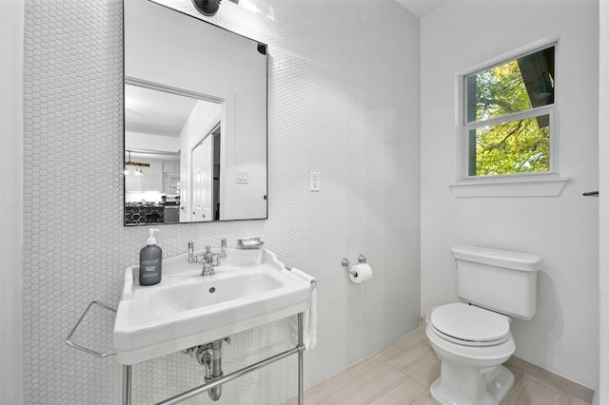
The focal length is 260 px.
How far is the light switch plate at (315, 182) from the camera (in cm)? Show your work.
Endpoints: (314, 171), (314, 191)
Actual span ≈ 12.6 cm
Span in pixels = 191 - 171 = 20 px
Distance = focal length * actual span / span in pixels = 260 * 12.6 / 20 = 163.8 cm
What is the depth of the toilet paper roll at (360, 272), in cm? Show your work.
Endpoints: (348, 273), (372, 273)
Actual span ≈ 15.4 cm
Span in pixels = 372 - 348 = 24 px
Distance = focal length * actual span / span in pixels = 260 * 15.4 / 24 = 166.8 cm
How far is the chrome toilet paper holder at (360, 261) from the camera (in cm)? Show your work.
Endpoints: (361, 253), (347, 269)
Actual span ≈ 13.4 cm
Span in pixels = sqrt((361 - 347)^2 + (269 - 253)^2) = 21 px
Distance = focal length * actual span / span in pixels = 260 * 13.4 / 21 = 165.9 cm
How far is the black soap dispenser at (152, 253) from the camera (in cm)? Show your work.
Endpoints: (151, 228), (150, 285)
Actual span ≈ 22.7 cm
Span in pixels = sqrt((151 - 150)^2 + (285 - 228)^2) = 57 px
Distance = focal length * actual span / span in pixels = 260 * 22.7 / 57 = 103.5 cm
